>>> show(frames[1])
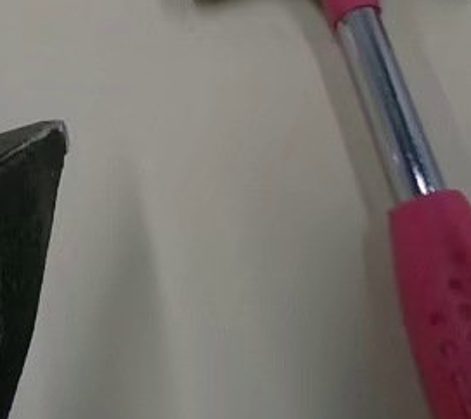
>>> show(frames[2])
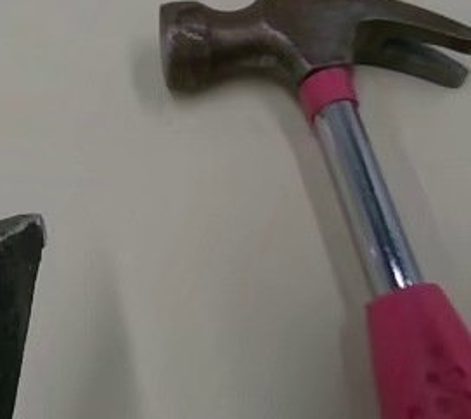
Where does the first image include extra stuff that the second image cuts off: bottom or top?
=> bottom
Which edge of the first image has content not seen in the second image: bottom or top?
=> bottom
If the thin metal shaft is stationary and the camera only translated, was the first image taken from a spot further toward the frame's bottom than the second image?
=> yes
